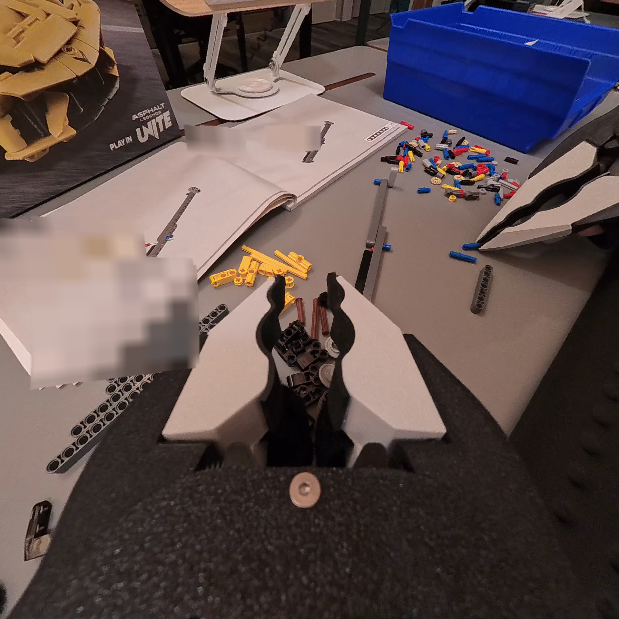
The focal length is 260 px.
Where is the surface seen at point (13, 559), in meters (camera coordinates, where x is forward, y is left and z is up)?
(0.128, 0.146, -0.123)

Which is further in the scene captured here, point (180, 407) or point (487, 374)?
point (487, 374)

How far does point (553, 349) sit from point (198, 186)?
0.363 meters

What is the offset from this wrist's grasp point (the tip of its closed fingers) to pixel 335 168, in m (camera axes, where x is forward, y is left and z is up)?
(0.177, -0.033, 0.165)

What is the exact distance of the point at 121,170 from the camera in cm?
32.0

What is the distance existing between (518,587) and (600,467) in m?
0.164

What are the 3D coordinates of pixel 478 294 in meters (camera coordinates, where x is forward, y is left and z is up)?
(0.219, -0.143, 0.013)

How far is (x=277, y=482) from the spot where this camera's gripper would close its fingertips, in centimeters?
11.3

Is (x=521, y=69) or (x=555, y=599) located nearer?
(x=555, y=599)

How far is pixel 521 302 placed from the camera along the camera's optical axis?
0.735 ft

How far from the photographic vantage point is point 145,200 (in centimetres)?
28.0

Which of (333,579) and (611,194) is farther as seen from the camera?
(611,194)

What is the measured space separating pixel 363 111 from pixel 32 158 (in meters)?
0.451

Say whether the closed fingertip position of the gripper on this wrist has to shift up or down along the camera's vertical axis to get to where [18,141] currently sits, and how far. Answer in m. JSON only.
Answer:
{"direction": "up", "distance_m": 0.144}

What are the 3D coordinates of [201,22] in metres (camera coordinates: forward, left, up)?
(1.815, 0.756, 2.005)

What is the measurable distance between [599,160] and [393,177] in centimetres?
17.0

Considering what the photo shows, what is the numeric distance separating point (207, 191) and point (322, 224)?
0.428 ft

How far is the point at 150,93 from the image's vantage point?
318 millimetres

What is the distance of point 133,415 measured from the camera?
67mm

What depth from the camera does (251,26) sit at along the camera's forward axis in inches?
73.52

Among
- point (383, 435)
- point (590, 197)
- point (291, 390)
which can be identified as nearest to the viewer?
point (383, 435)

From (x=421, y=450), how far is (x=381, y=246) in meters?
0.215

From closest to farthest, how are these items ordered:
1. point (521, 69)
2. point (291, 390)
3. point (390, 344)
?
1. point (390, 344)
2. point (291, 390)
3. point (521, 69)

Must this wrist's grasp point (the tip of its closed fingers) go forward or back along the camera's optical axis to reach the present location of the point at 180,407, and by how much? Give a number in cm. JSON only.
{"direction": "back", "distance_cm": 8.3}

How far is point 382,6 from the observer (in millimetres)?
4002

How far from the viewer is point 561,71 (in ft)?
0.986

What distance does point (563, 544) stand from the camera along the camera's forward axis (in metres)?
0.120
